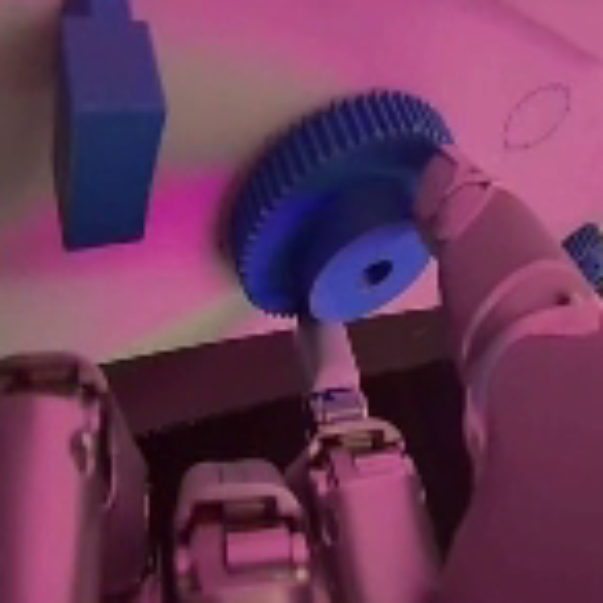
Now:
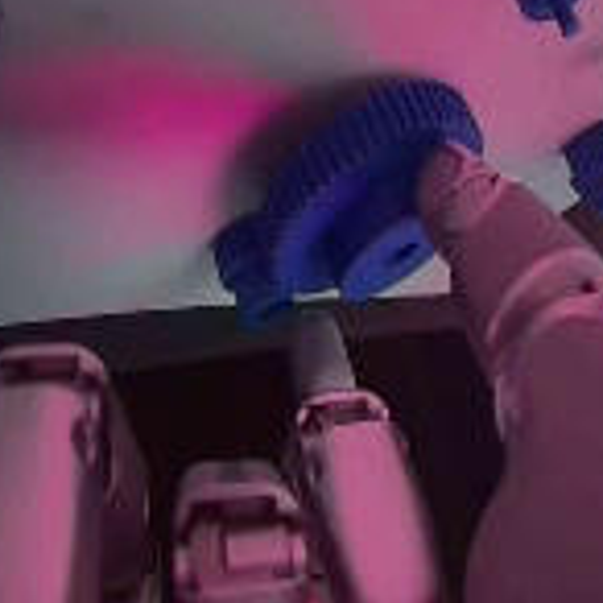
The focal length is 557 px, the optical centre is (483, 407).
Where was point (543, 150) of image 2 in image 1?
out of view
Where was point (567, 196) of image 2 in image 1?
out of view
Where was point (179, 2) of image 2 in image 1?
out of view
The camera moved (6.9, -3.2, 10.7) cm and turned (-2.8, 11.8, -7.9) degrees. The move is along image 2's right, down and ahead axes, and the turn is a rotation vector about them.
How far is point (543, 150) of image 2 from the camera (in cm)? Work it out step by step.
Same point in image 1: out of view, so can't triangulate
Depth by eye ≈ 19.9 cm
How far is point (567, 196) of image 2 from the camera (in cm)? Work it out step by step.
Same point in image 1: out of view, so can't triangulate
Depth by eye ≈ 25.6 cm
